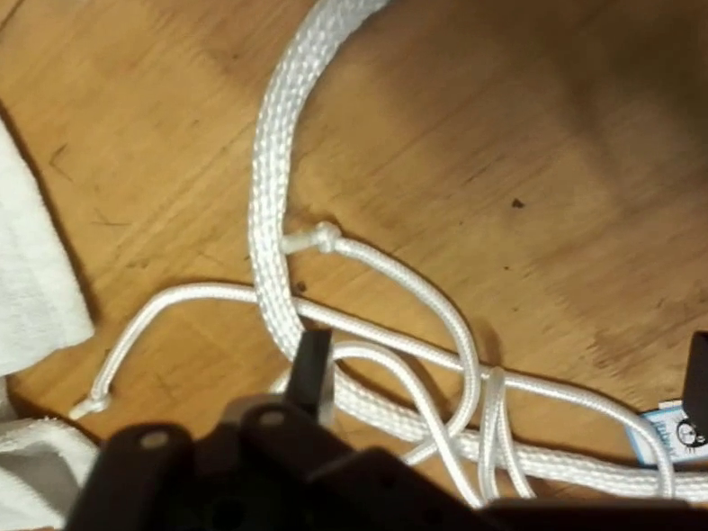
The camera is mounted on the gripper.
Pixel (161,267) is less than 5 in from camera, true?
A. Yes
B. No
B
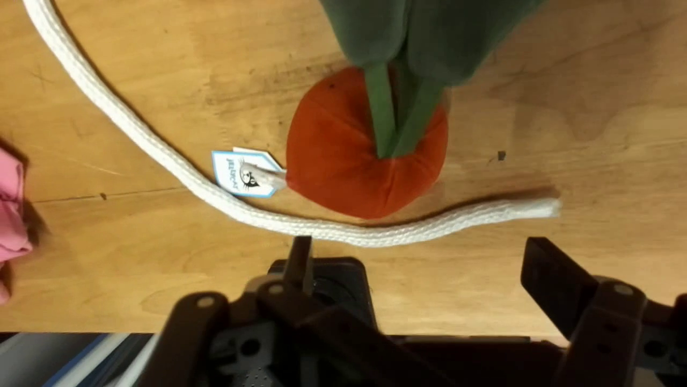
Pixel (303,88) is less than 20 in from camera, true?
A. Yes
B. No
A
